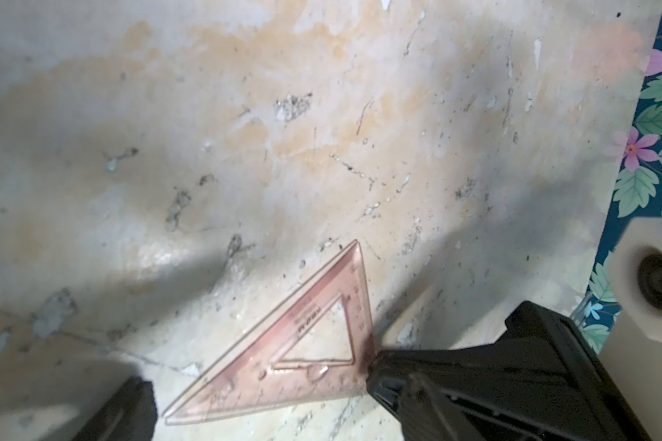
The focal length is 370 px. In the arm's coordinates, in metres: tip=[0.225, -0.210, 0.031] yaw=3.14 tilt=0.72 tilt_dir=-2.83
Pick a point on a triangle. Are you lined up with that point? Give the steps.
Triangle: pixel (262, 377)
Spot straight below the gripper: (235, 344)
Gap right in the picture ≈ 0.011 m
Gap up in the picture ≈ -0.018 m
Picture right, in the arm's axes = (cos(yaw), sin(yaw)) = (cos(3.14), sin(3.14)) = (-1.000, 0.002)
Picture up, in the arm's axes = (-sin(yaw), cos(yaw)) = (-0.002, -1.000)
Move = gap right × picture right + gap up × picture up = 0.011 × (-1.000, 0.002) + (-0.018) × (-0.002, -1.000) = (-0.011, 0.018) m
Goal = tip + move = (0.225, -0.210) + (-0.011, 0.018) = (0.214, -0.192) m
Length of the move = √((-0.011)² + 0.018²) = 0.021 m
Lined up (within 0.02 m)? 0.021 ≥ 0.02, so no
